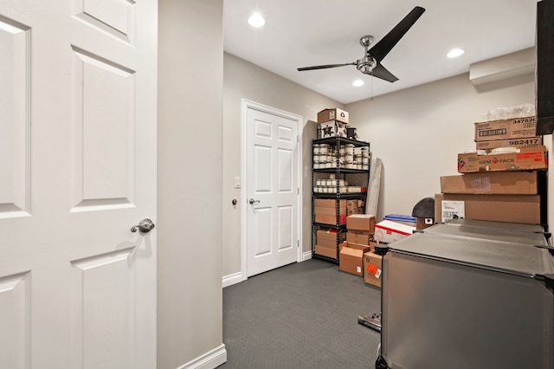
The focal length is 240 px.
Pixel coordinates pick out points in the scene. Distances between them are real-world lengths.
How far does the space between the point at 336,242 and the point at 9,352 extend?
11.0 feet

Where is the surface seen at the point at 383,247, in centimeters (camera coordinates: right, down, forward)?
(44, 26, 99)

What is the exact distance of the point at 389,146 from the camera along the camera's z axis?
4.08 metres

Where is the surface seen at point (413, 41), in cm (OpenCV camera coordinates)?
(149, -156, 262)

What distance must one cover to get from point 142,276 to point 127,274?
74mm

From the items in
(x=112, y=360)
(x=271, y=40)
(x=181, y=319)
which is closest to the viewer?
(x=112, y=360)

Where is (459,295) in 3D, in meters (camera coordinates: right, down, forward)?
(0.58, 0.36, 0.77)

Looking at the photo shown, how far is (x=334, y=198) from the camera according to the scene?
374 centimetres

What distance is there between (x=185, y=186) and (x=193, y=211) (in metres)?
0.16

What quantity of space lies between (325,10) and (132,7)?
1.71m

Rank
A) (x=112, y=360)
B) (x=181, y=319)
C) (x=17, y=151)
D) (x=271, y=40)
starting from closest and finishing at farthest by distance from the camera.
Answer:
(x=17, y=151) < (x=112, y=360) < (x=181, y=319) < (x=271, y=40)

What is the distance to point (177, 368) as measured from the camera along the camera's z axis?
4.53 ft

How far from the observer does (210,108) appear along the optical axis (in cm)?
157

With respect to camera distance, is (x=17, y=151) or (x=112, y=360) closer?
(x=17, y=151)

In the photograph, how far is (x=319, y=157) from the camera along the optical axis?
385cm

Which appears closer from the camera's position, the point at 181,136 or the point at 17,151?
the point at 17,151

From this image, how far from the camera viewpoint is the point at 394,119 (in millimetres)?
4023

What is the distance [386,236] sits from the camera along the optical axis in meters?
2.98

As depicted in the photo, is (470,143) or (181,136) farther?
(470,143)

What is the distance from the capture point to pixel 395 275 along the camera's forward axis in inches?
36.2

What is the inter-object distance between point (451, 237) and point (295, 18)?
88.4 inches

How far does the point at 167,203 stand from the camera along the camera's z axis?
4.49 feet

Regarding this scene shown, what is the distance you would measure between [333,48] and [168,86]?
2.16 meters
